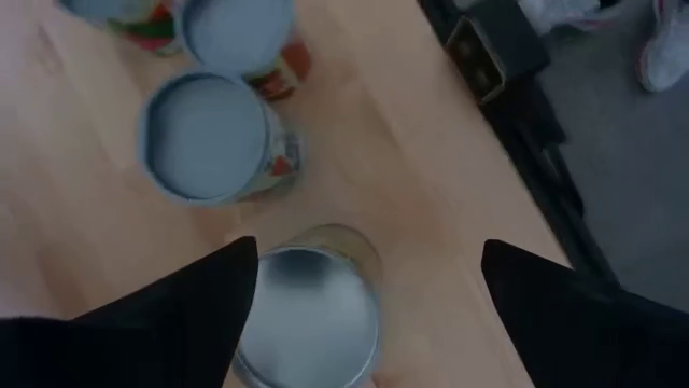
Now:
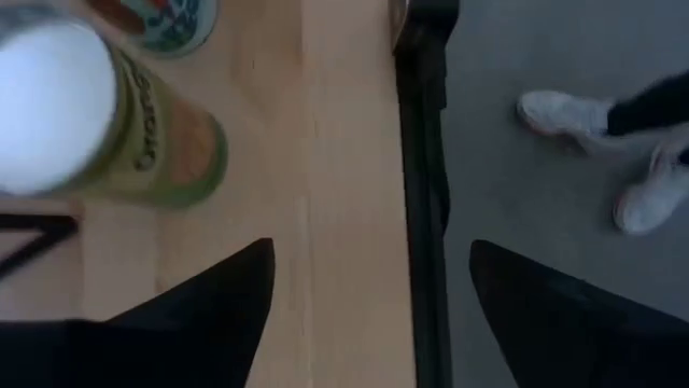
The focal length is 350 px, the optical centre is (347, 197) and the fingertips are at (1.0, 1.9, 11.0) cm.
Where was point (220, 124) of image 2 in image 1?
[355, 228]
